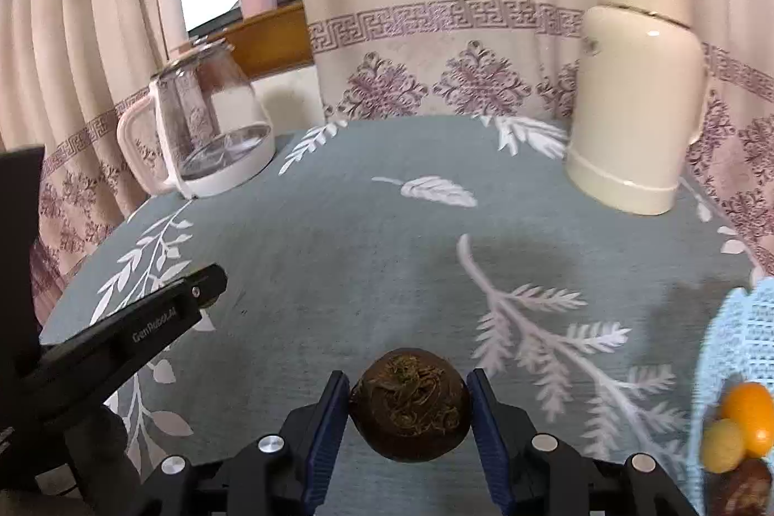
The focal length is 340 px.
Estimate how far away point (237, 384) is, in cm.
18.3
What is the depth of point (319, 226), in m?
0.28
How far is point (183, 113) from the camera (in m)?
0.31
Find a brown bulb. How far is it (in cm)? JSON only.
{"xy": [411, 412], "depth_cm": 10.1}
